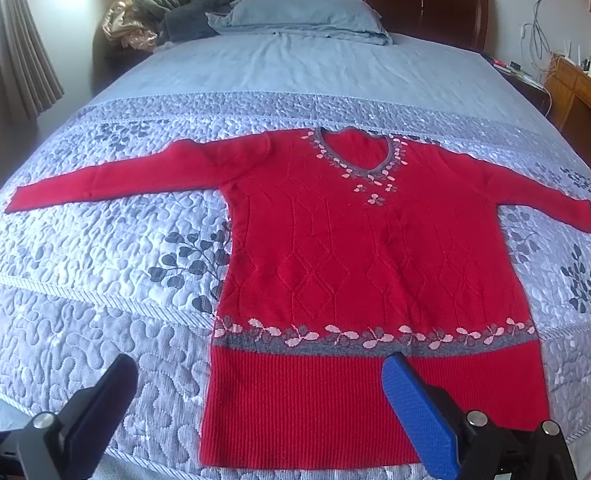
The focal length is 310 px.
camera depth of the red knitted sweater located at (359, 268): 14 inches
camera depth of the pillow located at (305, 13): 45 inches
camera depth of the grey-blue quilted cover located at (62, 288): 12 inches
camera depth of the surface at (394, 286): 14 inches
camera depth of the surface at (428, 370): 11 inches
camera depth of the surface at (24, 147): 36 inches
